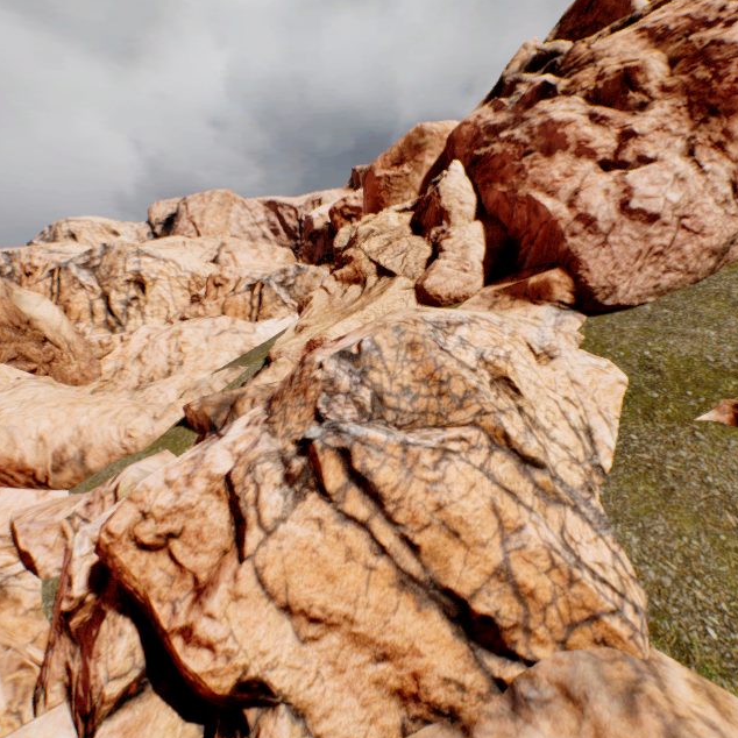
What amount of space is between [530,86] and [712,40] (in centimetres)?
390

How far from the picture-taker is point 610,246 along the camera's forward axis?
7.14 m

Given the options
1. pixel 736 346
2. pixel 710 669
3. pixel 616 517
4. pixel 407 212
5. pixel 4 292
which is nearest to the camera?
pixel 710 669

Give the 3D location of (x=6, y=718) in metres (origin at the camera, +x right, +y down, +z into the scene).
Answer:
(-4.50, 4.34, 4.62)

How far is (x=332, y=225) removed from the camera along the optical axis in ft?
244

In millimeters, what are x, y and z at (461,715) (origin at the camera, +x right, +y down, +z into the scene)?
(913, 3409, 3661)

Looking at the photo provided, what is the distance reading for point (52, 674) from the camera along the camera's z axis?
4832 mm

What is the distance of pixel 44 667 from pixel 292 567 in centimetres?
431

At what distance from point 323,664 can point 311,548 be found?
1078 millimetres

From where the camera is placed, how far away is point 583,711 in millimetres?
3273

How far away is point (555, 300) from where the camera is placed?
7.46m

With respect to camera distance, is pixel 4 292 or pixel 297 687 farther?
pixel 4 292

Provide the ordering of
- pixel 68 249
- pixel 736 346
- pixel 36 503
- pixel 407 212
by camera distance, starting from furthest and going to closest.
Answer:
pixel 68 249
pixel 407 212
pixel 36 503
pixel 736 346

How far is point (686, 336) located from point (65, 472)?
41.5 ft

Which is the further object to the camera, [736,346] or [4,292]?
[4,292]

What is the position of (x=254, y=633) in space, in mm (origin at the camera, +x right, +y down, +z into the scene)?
(-1118, 2583, 3631)

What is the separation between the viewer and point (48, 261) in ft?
148

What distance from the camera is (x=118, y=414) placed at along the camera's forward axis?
9039 mm

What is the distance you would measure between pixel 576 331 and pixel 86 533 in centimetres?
888

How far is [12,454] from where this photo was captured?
323 inches

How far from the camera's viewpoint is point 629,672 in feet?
11.3

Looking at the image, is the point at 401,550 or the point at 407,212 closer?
the point at 401,550

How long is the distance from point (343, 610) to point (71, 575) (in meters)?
4.05
